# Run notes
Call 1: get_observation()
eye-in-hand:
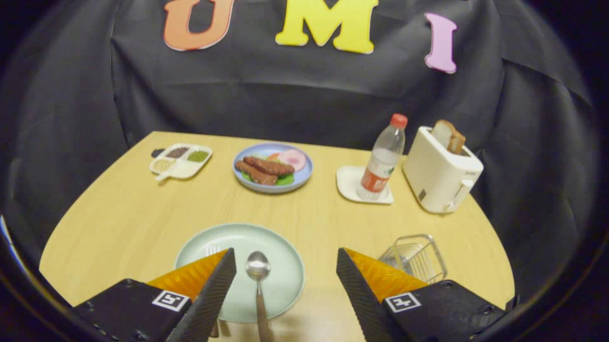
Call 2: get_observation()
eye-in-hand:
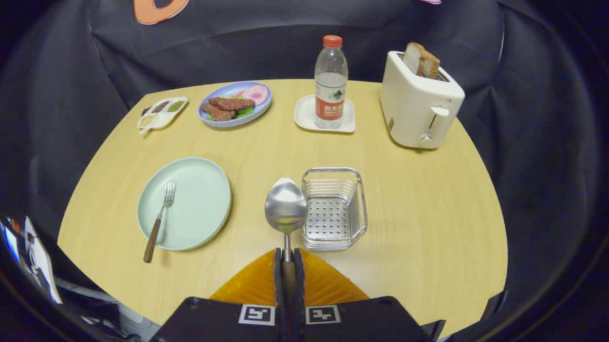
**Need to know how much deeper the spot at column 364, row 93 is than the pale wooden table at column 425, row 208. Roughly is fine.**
Approx. 221 millimeters

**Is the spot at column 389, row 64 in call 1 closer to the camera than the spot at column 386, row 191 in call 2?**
No

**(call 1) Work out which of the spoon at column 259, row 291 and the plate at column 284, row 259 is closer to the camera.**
The spoon

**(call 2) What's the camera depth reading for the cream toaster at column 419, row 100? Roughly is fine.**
Approx. 289 millimeters

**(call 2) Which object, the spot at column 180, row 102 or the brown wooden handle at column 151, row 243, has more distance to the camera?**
The spot at column 180, row 102

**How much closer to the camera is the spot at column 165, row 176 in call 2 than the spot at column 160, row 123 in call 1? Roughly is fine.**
351 millimeters

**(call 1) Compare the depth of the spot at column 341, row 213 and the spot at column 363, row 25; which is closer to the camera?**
The spot at column 341, row 213

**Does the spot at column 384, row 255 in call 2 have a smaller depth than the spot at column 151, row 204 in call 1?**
Yes

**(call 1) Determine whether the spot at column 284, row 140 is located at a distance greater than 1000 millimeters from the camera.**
No

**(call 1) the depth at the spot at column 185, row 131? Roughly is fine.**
Approx. 737 millimeters

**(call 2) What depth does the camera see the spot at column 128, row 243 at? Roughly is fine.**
Approx. 263 millimeters

